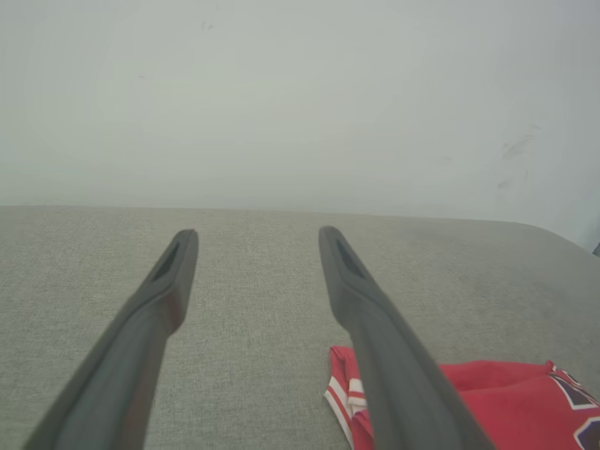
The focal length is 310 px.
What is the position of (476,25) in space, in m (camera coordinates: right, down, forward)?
(0.343, -0.388, 0.594)

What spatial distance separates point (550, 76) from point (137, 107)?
874 millimetres

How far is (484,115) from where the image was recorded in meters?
0.702

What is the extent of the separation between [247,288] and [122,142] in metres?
0.424

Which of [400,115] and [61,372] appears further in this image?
[400,115]

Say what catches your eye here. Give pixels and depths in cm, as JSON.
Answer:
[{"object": "garment", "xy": [505, 400], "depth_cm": 22.0}]

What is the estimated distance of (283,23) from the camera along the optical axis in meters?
0.509

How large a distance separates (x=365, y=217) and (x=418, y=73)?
0.328 metres

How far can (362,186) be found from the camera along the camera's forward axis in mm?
717

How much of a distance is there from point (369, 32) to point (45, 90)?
22.86 inches

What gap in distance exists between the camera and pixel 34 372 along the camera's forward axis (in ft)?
0.660

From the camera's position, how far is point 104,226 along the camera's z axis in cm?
37.8

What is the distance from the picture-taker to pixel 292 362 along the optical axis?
25.2 centimetres

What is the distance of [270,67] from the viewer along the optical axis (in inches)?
21.24

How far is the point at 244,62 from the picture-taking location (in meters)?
0.525

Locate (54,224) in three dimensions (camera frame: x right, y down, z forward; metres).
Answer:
(-0.318, 0.000, 0.363)

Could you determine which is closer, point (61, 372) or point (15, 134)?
point (61, 372)
